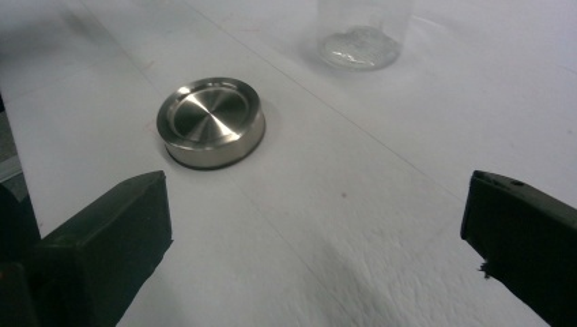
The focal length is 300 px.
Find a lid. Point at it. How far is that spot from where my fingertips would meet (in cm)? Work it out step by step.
Where the fingertips would meet: pixel (311, 180), depth ≈ 11.2 cm
Lid: pixel (211, 121), depth ≈ 19.7 cm
Ahead = object depth - fingertip depth = 19.7 - 11.2 = 8.5 cm
Right of the fingertips ≈ -6.0 cm
Down from the fingertips ≈ -3.4 cm
Distance = sqrt(ahead^2 + right^2 + down^2) = sqrt(8.5^2 + (-6.0)^2 + (-3.4)^2) = 10.9 cm
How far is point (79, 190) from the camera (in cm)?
19.2
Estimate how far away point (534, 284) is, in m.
0.067
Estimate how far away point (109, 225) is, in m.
0.060
